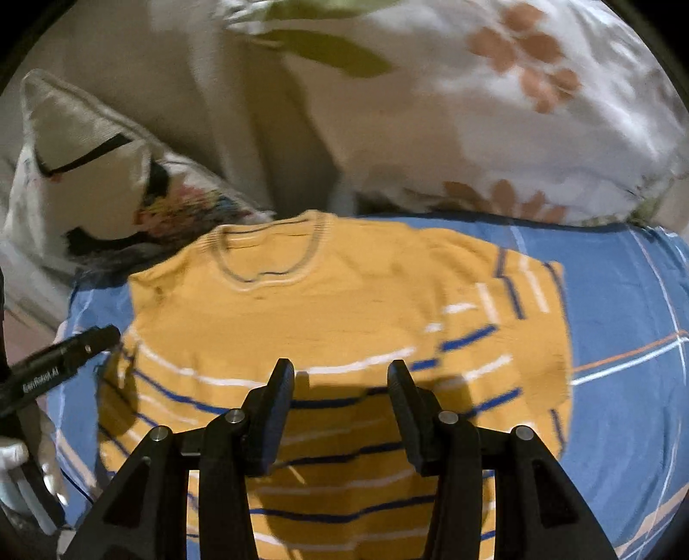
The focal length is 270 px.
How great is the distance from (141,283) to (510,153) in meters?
0.34

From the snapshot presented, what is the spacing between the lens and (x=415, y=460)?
67mm

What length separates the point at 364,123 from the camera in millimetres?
154

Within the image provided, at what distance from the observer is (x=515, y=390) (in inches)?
4.85

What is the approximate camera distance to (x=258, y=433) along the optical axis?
0.236ft

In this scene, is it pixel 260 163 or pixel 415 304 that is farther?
pixel 260 163

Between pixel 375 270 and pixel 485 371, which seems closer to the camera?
pixel 485 371

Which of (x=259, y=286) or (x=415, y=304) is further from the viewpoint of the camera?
(x=259, y=286)

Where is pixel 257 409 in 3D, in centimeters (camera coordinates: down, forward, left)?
(3.9, 8.2, 2.8)

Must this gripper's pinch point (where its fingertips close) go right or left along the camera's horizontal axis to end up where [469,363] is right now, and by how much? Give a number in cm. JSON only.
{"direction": "right", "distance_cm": 7.6}

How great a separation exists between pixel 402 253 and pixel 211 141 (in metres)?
0.21

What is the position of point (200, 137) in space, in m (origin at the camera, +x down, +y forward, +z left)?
(-0.154, 0.197, 0.135)

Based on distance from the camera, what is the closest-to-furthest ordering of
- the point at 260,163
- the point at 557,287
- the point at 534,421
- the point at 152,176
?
the point at 534,421 < the point at 557,287 < the point at 152,176 < the point at 260,163

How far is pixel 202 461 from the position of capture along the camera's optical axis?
54mm

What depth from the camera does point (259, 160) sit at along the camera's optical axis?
228 millimetres

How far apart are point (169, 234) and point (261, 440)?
0.24 metres

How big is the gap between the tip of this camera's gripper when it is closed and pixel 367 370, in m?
0.03

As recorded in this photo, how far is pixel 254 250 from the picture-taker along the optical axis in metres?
0.24

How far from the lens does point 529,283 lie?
0.15 metres

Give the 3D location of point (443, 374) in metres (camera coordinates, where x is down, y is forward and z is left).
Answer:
(0.047, 0.145, -0.062)

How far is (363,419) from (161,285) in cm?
21.6

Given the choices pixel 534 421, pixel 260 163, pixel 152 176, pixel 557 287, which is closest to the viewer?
pixel 534 421

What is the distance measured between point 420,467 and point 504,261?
0.518 feet

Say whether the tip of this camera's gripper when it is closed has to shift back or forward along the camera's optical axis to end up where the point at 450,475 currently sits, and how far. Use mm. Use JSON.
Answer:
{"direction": "back", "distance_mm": 78}

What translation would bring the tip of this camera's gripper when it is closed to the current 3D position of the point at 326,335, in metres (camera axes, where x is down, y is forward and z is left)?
(-0.012, 0.038, 0.010)

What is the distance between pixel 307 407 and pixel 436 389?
78mm

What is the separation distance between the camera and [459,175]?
0.576ft
